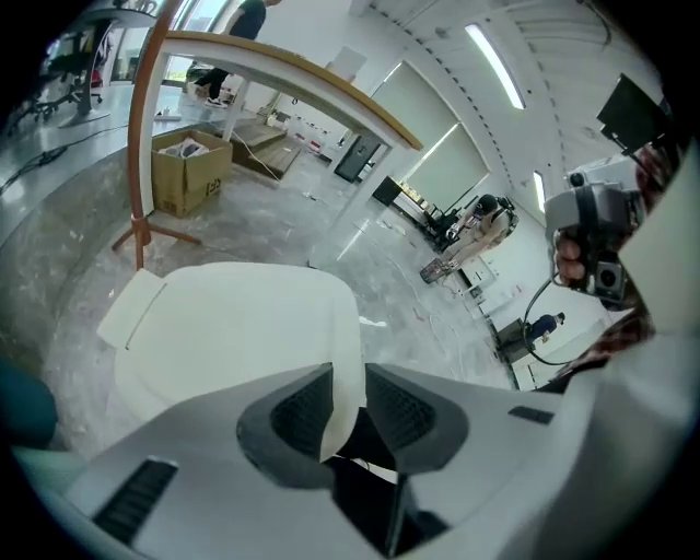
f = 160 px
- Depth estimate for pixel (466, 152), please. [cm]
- 276.5 cm.
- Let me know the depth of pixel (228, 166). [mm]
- 701 mm.
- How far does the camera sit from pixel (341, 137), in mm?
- 2477 mm.
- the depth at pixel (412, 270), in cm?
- 183.2 cm.
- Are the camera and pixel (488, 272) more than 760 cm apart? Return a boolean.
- False
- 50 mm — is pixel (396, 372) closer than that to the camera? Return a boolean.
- False
